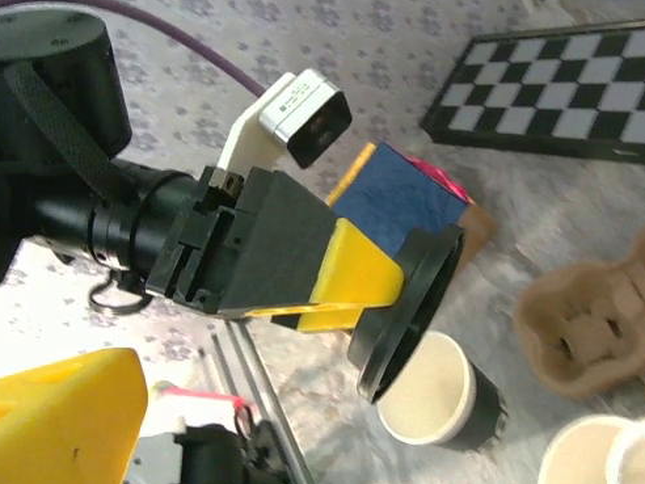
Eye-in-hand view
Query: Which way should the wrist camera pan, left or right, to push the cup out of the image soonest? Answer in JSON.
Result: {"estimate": "left"}
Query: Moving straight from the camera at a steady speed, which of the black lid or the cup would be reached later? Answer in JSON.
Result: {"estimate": "the cup"}
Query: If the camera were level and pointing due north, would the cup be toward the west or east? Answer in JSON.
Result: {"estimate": "east"}
